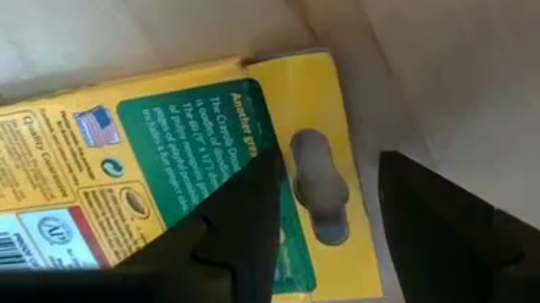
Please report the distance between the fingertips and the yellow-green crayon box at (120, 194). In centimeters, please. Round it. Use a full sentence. From the fingertips, the distance to the yellow-green crayon box at (120, 194) comes to 6 centimeters.
